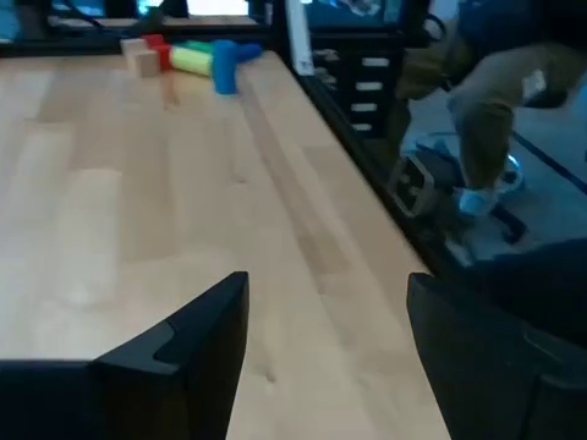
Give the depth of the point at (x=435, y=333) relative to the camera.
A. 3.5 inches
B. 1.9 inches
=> A. 3.5 inches
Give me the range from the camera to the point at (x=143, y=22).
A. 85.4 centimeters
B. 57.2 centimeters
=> B. 57.2 centimeters
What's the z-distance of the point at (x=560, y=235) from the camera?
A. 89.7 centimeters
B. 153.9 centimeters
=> B. 153.9 centimeters
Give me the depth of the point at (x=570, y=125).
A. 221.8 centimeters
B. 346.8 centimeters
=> A. 221.8 centimeters
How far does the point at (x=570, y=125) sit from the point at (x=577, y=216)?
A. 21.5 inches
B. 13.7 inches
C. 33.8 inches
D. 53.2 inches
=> C. 33.8 inches
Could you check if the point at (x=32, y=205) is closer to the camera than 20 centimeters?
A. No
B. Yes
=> A. No
